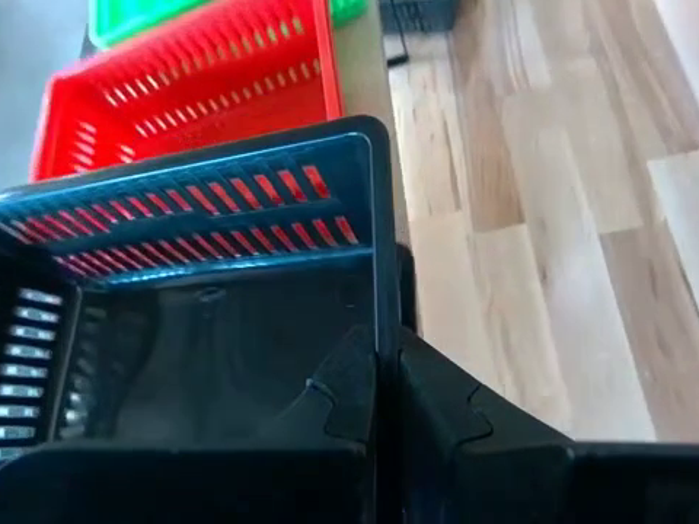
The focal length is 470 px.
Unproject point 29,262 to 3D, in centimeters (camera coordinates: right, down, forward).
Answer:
(-12.7, 0.0, 18.5)

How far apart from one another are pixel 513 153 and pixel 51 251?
32.7 cm

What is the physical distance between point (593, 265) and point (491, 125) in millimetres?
143

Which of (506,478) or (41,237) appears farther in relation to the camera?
(41,237)

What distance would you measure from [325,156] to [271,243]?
50mm

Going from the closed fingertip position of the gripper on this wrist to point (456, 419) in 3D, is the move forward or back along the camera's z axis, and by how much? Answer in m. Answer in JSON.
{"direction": "back", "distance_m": 0.045}

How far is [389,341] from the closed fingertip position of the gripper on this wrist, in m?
0.018

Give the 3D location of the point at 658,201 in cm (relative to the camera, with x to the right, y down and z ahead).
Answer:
(21.6, -4.2, 32.9)

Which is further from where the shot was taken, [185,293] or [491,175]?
[491,175]

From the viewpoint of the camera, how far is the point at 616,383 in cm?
29.9

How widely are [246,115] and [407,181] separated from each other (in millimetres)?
172

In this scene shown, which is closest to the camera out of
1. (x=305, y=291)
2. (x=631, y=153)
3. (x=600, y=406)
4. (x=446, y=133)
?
(x=305, y=291)

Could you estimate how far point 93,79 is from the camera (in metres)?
0.247

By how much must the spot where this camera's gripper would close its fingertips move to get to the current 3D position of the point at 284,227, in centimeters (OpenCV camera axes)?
(-3.1, -3.1, 4.9)

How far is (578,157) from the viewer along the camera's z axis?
35.9 centimetres

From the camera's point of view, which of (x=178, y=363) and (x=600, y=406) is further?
(x=600, y=406)

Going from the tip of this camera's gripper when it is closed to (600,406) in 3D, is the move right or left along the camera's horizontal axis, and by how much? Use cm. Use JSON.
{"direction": "right", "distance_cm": 15.0}

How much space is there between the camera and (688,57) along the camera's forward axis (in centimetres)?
35.8

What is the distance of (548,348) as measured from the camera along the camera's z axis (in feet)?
1.048

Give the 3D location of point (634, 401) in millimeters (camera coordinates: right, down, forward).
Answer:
(177, 87, 292)

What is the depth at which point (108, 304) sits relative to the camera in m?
0.193

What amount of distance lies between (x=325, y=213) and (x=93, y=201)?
7.4 centimetres

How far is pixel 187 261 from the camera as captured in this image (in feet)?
0.589

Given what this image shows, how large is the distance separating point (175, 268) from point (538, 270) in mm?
257

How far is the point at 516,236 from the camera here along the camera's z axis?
1.162 feet

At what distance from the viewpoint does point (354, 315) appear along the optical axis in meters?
0.157

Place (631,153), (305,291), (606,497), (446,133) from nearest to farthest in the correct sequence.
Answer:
(606,497), (305,291), (631,153), (446,133)
